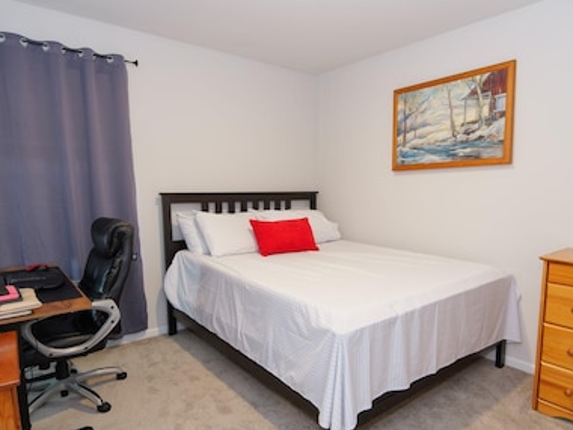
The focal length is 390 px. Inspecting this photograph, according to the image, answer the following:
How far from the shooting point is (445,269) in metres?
2.36

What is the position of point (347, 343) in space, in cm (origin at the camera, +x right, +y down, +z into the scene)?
(26, 53, 155)

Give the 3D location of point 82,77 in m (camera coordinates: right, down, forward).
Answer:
(-1.40, -0.94, 2.91)

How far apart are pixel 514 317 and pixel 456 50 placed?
197 centimetres

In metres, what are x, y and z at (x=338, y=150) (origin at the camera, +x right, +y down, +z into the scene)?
(0.55, -0.65, 3.94)

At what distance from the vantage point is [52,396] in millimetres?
2367

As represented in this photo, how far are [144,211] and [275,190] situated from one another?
4.13 feet

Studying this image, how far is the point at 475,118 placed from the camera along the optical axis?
271cm

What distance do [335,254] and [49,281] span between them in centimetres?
184

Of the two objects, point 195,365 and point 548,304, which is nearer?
point 548,304

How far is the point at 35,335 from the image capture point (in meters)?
2.12

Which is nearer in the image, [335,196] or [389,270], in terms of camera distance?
[389,270]

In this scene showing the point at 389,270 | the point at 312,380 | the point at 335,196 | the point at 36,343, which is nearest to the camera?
the point at 312,380

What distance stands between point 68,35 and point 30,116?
0.66 m

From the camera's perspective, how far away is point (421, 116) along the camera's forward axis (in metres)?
3.07

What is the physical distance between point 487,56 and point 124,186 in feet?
9.14

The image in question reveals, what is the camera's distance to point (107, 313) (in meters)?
2.14

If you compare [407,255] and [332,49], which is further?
[332,49]

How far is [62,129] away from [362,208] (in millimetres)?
2460

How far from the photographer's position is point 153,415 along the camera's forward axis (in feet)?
7.09

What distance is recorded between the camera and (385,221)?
345 cm

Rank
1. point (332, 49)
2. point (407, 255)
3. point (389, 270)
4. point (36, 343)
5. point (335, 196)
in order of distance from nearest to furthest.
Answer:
point (36, 343) → point (389, 270) → point (407, 255) → point (332, 49) → point (335, 196)

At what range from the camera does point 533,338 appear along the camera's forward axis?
2434 millimetres
